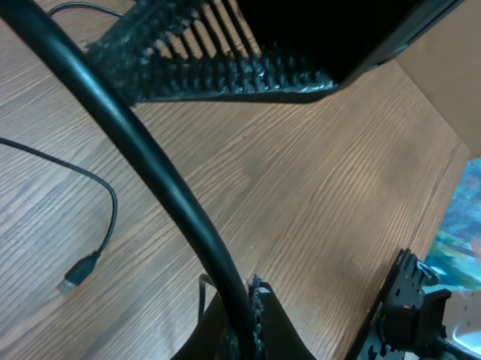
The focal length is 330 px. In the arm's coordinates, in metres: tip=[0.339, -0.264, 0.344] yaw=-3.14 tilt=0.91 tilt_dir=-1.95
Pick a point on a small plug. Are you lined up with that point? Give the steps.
Small plug: pixel (83, 268)
Spot straight below the gripper: (124, 300)
Offset right in the image ≈ -0.050 m
Offset up in the image ≈ 0.034 m
Image right, in the arm's axes = (cos(yaw), sin(yaw)) = (cos(-3.14), sin(-3.14)) = (-1.000, -0.002)
Image up, in the arm's axes = (-sin(yaw), cos(yaw)) = (0.002, -1.000)
Move = offset right * image right + offset up * image up = -0.050 * (-1.000, -0.002) + 0.034 * (0.002, -1.000) = (0.050, -0.034) m
New position = tip + move = (0.339, -0.264) + (0.050, -0.034) = (0.389, -0.298) m
Distance to move = sqrt(0.050^2 + (-0.034)^2) = 0.060 m
Lined up (within 0.02 m)? 0.060 >= 0.02, so no
